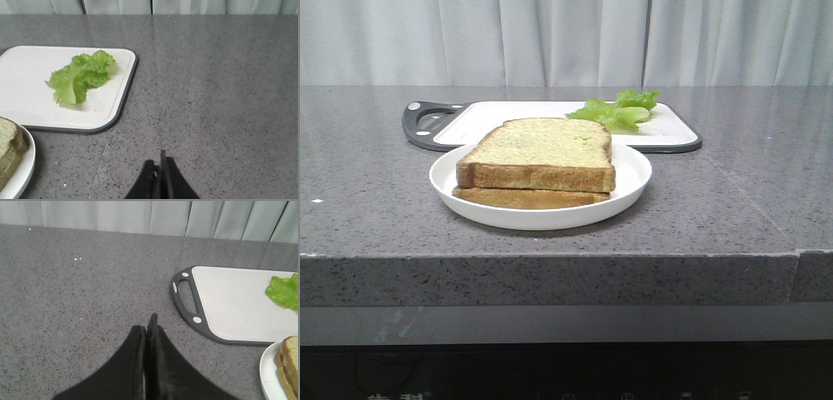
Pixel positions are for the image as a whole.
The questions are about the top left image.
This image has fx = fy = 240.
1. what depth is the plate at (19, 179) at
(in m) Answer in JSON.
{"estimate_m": 0.320}
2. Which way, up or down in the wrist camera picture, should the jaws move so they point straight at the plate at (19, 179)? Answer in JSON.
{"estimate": "down"}
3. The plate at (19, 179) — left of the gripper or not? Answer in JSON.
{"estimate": true}
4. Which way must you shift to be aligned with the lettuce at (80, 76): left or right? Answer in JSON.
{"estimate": "left"}
